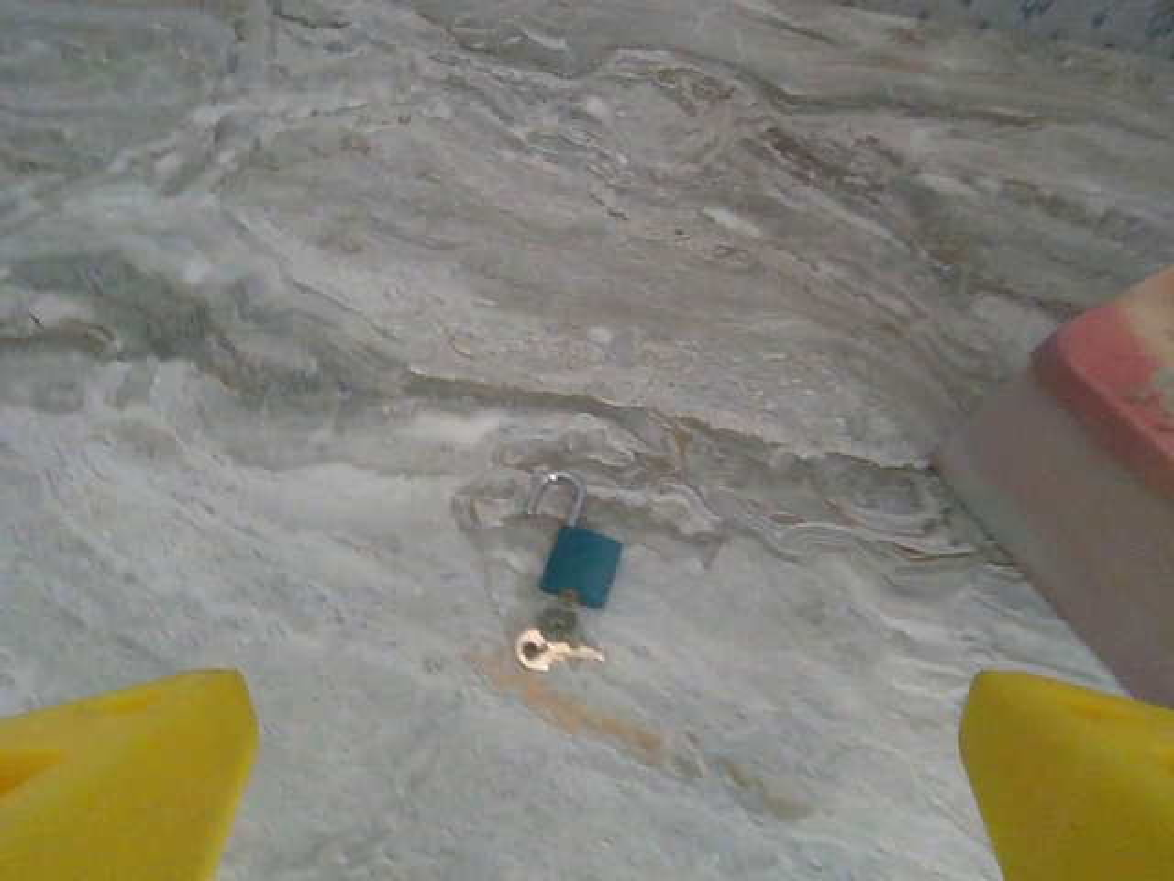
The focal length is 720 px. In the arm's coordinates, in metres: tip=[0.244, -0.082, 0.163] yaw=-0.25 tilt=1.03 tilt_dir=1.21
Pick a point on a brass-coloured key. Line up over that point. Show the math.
Brass-coloured key: at (549, 646)
Spot straight below the gripper: (518, 825)
Gap right in the picture ≈ 0.006 m
Gap up in the picture ≈ 0.056 m
Picture right, in the arm's axes = (cos(yaw), sin(yaw)) = (cos(-0.25), sin(-0.25)) = (0.969, -0.247)
Picture up, in the arm's axes = (-sin(yaw), cos(yaw)) = (0.247, 0.969)
Move = gap right × picture right + gap up × picture up = 0.006 × (0.969, -0.247) + 0.056 × (0.247, 0.969) = (0.020, 0.053) m
Goal = tip + move = (0.244, -0.082) + (0.020, 0.053) = (0.264, -0.029) m
Distance to move = √(0.020² + 0.053²) = 0.057 m
Lined up already (within 0.02 m)? 0.057 ≥ 0.02, so no
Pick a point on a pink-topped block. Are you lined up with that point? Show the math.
Pink-topped block: at (1083, 478)
Spot straight below the gripper: (518, 825)
Gap right in the picture ≈ 0.193 m
Gap up in the picture ≈ 0.110 m
Picture right, in the arm's axes = (cos(yaw), sin(yaw)) = (cos(-0.25), sin(-0.25)) = (0.969, -0.247)
Picture up, in the arm's axes = (-sin(yaw), cos(yaw)) = (0.247, 0.969)
Move = gap right × picture right + gap up × picture up = 0.193 × (0.969, -0.247) + 0.110 × (0.247, 0.969) = (0.214, 0.059) m
Goal = tip + move = (0.244, -0.082) + (0.214, 0.059) = (0.458, -0.023) m
Distance to move = √(0.214² + 0.059²) = 0.222 m
Lined up (within 0.02 m)? 0.222 ≥ 0.02, so no
